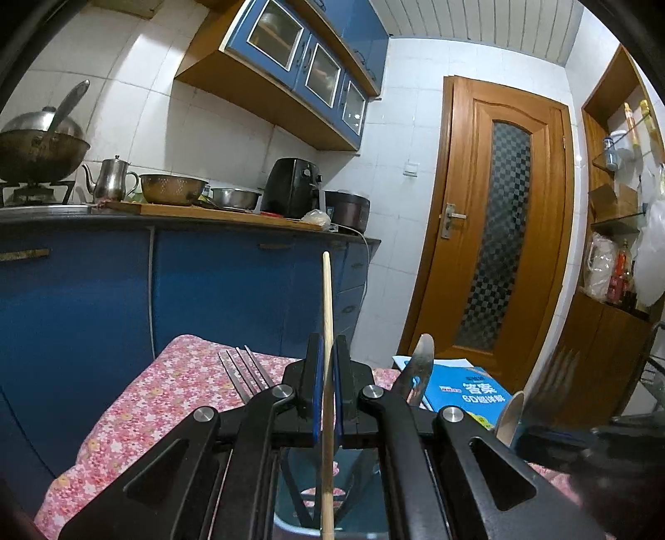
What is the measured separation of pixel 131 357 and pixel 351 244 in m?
0.995

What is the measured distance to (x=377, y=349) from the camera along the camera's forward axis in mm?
1550

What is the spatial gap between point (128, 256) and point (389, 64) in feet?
6.237

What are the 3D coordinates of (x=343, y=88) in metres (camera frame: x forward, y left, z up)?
(1.101, -0.066, 1.014)

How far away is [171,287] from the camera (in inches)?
17.32

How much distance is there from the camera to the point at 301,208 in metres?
1.060

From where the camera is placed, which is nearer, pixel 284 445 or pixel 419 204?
pixel 284 445

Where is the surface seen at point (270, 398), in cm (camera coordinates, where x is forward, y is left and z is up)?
(7.6, 2.0, -4.0)

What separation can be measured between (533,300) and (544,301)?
0.261 feet

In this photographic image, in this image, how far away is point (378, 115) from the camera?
139.6 cm

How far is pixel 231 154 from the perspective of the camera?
1019 mm

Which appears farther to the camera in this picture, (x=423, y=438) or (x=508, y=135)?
(x=508, y=135)

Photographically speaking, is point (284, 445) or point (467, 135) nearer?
point (284, 445)

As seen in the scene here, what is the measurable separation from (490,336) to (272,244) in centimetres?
123.3

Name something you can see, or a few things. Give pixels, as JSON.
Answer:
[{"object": "pale wooden chopstick", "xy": [327, 374]}]

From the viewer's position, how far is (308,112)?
3.237 ft

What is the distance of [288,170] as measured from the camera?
1.025 m

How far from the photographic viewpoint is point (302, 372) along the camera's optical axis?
0.093 meters
